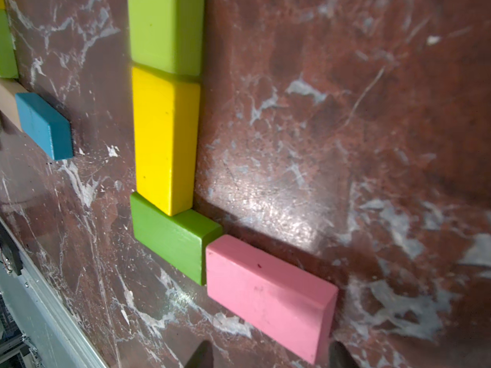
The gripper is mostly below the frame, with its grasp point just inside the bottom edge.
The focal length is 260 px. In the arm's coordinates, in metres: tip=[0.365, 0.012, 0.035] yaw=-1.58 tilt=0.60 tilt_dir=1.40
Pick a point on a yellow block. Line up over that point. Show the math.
Yellow block: pixel (164, 140)
Spot straight below the gripper: (290, 324)
Offset right in the image ~ -0.068 m
Offset up in the image ~ 0.062 m
Image right, in the arm's axes = (cos(yaw), sin(yaw)) = (cos(-1.58), sin(-1.58)) = (-0.009, -1.000)
Image up, in the arm's axes = (-sin(yaw), cos(yaw)) = (1.000, -0.009)
Move = offset right * image right + offset up * image up = -0.068 * (-0.009, -1.000) + 0.062 * (1.000, -0.009) = (0.063, 0.067) m
New position = tip + move = (0.365, 0.012) + (0.063, 0.067) = (0.428, 0.079) m
Length of the move = sqrt(0.063**2 + 0.067**2) = 0.092 m
Lined up to begin with (within 0.02 m)? 0.092 >= 0.02, so no
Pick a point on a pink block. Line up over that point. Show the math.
Pink block: pixel (270, 302)
Spot straight below the gripper: (290, 324)
Offset right in the image ~ -0.010 m
Offset up in the image ~ 0.006 m
Image right, in the arm's axes = (cos(yaw), sin(yaw)) = (cos(-1.58), sin(-1.58)) = (-0.009, -1.000)
Image up, in the arm's axes = (-sin(yaw), cos(yaw)) = (1.000, -0.009)
Move = offset right * image right + offset up * image up = -0.010 * (-0.009, -1.000) + 0.006 * (1.000, -0.009) = (0.006, 0.010) m
New position = tip + move = (0.365, 0.012) + (0.006, 0.010) = (0.371, 0.022) m
Length of the move = sqrt(0.006**2 + 0.010**2) = 0.012 m
Lined up to begin with (within 0.02 m)? 0.012 < 0.02, so yes
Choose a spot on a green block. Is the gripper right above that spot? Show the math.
Green block: pixel (174, 238)
Spot straight below the gripper: (290, 324)
Offset right in the image ~ -0.070 m
Offset up in the image ~ 0.015 m
Image right, in the arm's axes = (cos(yaw), sin(yaw)) = (cos(-1.58), sin(-1.58)) = (-0.009, -1.000)
Image up, in the arm's axes = (-sin(yaw), cos(yaw)) = (1.000, -0.009)
Move = offset right * image right + offset up * image up = -0.070 * (-0.009, -1.000) + 0.015 * (1.000, -0.009) = (0.016, 0.070) m
New position = tip + move = (0.365, 0.012) + (0.016, 0.070) = (0.381, 0.082) m
Length of the move = sqrt(0.016**2 + 0.070**2) = 0.072 m
Lined up (within 0.02 m)? 0.072 >= 0.02, so no
